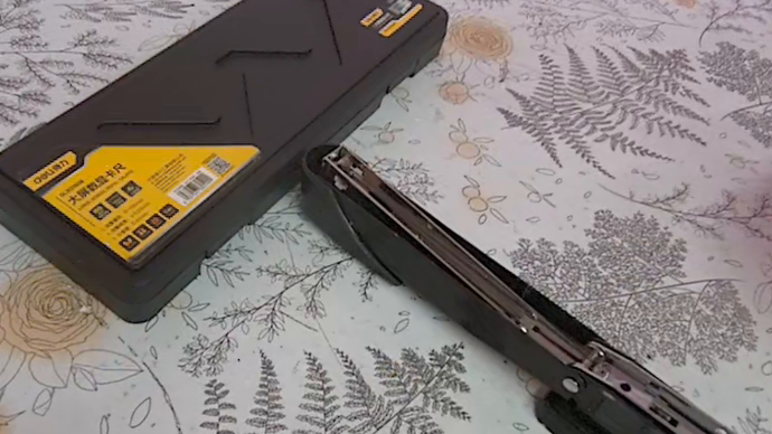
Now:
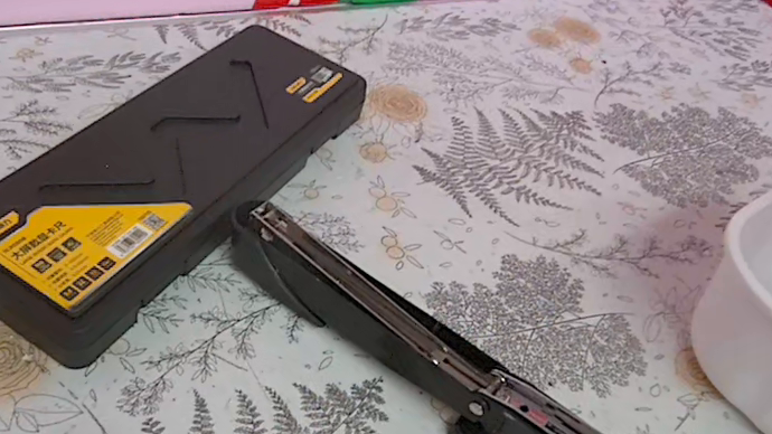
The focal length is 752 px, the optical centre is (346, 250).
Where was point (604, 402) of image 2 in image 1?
[710, 379]
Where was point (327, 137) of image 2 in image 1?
[404, 75]
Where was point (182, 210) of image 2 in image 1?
[249, 154]
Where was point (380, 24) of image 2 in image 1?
out of view
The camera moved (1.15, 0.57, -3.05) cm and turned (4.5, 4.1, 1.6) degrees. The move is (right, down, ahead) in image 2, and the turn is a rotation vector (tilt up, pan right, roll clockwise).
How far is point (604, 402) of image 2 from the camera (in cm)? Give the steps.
Match in image 1: (710, 379)
Lens distortion: small, but non-square pixels can throw off triangulation
Estimated depth ≈ 35.9 cm
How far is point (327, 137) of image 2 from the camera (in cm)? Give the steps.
Match in image 1: (404, 75)
Lens distortion: small, but non-square pixels can throw off triangulation
Estimated depth ≈ 44.6 cm
